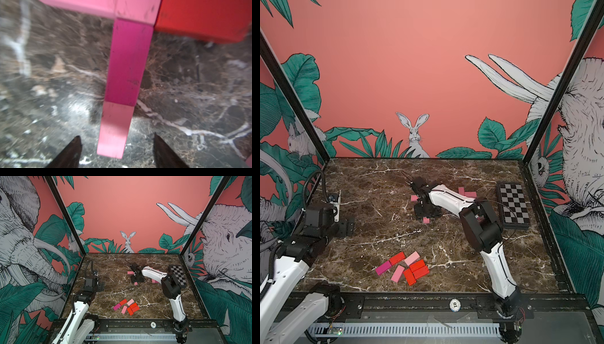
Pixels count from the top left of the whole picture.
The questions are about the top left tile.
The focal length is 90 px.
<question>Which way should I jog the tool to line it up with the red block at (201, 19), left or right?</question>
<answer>Right</answer>
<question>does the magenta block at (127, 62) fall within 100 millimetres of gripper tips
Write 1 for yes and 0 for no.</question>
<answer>1</answer>
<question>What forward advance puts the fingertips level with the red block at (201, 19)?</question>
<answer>About 13 millimetres</answer>
